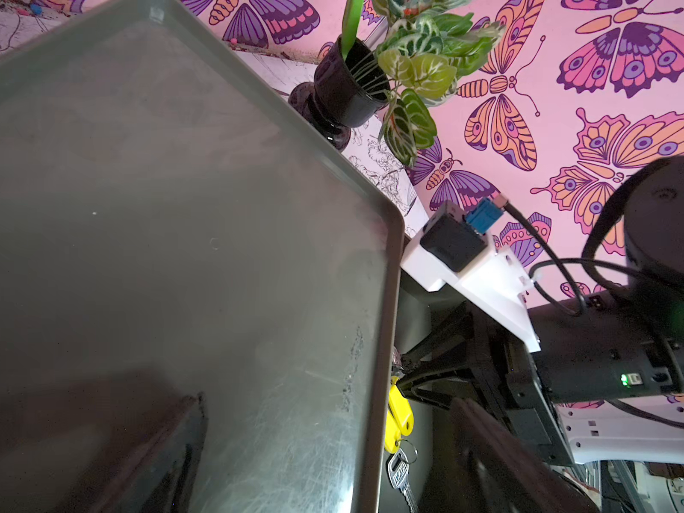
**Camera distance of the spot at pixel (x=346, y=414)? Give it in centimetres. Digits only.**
14.4

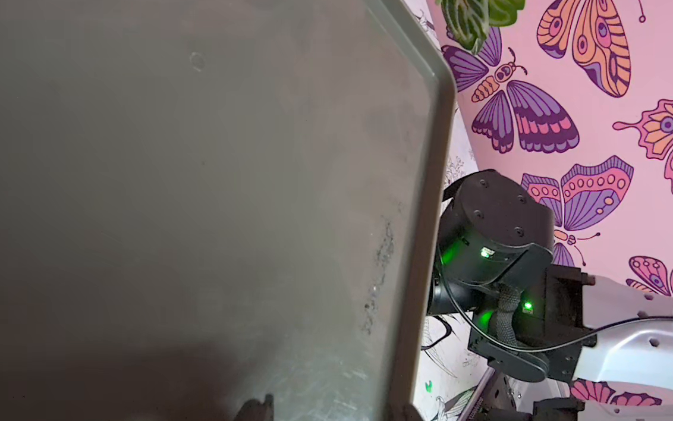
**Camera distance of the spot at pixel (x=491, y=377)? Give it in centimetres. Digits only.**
61.2

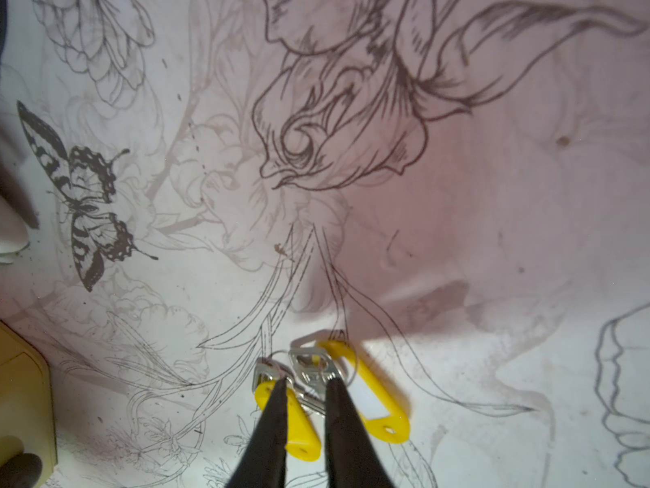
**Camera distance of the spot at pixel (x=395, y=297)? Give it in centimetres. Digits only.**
9.7

